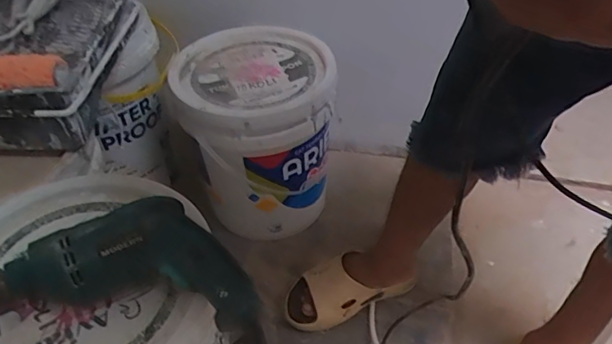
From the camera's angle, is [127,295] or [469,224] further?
[469,224]

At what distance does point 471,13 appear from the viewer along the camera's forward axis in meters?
0.602

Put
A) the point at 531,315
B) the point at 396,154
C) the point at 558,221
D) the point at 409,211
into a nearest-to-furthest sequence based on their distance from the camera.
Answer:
the point at 409,211, the point at 531,315, the point at 558,221, the point at 396,154

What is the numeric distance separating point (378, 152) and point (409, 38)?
0.280m

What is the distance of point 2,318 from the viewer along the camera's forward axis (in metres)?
0.500

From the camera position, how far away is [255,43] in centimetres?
100.5

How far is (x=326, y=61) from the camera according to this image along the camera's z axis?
915mm

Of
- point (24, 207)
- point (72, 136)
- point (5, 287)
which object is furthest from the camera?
point (72, 136)

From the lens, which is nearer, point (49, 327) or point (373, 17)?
point (49, 327)

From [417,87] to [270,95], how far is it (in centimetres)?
48.7

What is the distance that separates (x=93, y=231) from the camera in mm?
506

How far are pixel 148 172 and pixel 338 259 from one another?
1.494 ft

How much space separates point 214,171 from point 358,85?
39.2 centimetres

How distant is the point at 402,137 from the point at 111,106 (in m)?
0.669

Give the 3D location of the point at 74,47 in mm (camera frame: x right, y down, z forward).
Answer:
(-395, -212, 845)

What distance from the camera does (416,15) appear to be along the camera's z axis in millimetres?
1165

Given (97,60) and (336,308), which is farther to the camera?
(336,308)

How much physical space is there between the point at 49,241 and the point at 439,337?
650mm

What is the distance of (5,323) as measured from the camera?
498 millimetres

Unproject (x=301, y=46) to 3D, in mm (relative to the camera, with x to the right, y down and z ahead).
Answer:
(-8, -245, 968)

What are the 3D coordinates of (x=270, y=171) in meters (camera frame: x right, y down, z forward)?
(-0.064, -0.001, 0.882)

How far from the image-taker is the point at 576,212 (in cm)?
103.6

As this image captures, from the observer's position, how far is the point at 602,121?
1.231 m
